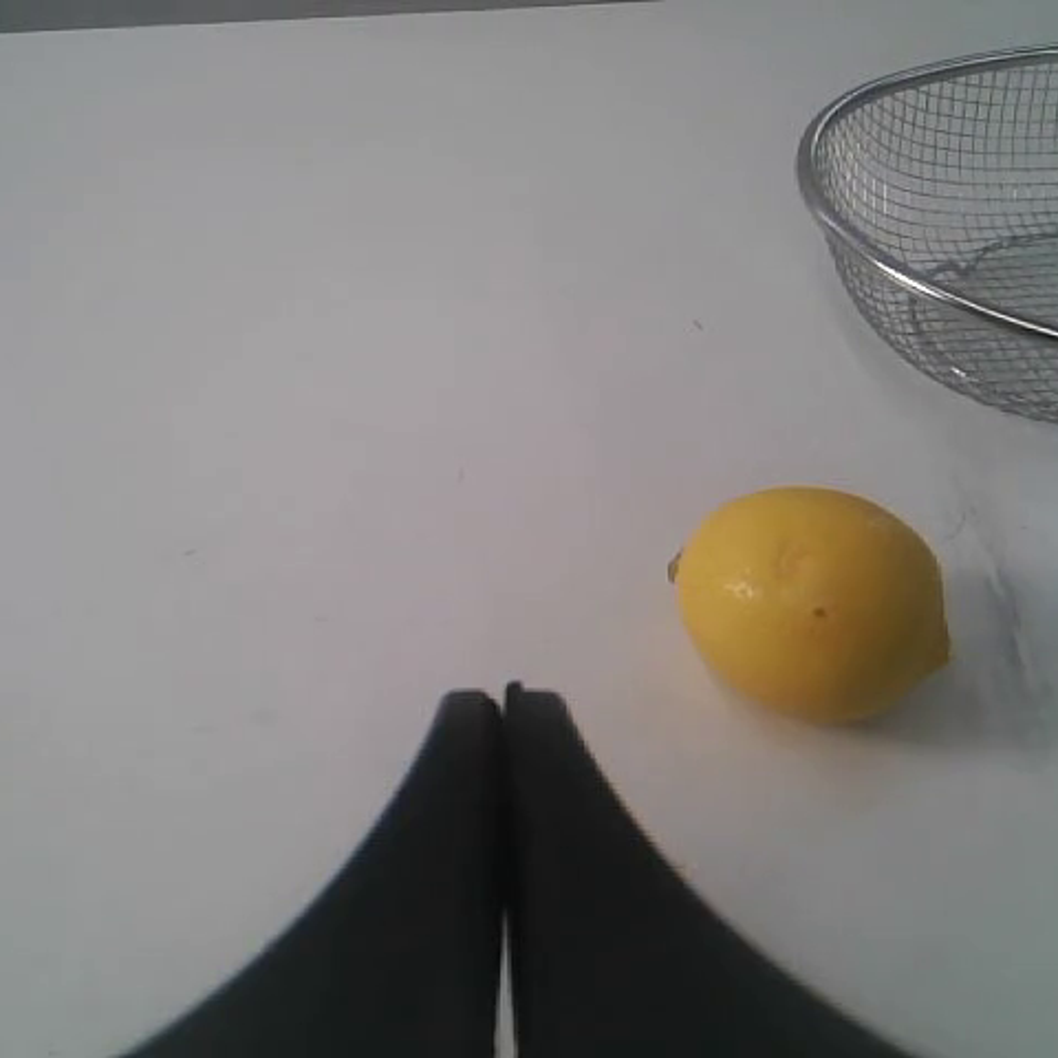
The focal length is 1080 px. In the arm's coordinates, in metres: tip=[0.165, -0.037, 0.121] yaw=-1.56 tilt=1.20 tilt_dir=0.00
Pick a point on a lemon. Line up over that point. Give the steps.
Lemon: pixel (812, 600)
Going straight down, the gripper lands: below the picture
Offset right in the picture ≈ 0.070 m
Offset up in the picture ≈ 0.090 m
Picture right, in the arm's axes = (cos(yaw), sin(yaw)) = (cos(-1.56), sin(-1.56)) = (0.011, -1.000)
Picture up, in the arm's axes = (-sin(yaw), cos(yaw)) = (1.000, 0.011)
Move = offset right × picture right + offset up × picture up = 0.070 × (0.011, -1.000) + 0.090 × (1.000, 0.011) = (0.091, -0.069) m
Target = tip + move = (0.165, -0.037) + (0.091, -0.069) = (0.256, -0.106) m
Distance to move = √(0.091² + (-0.069)²) = 0.114 m
Lined up already (within 0.02 m)? 0.114 ≥ 0.02, so no
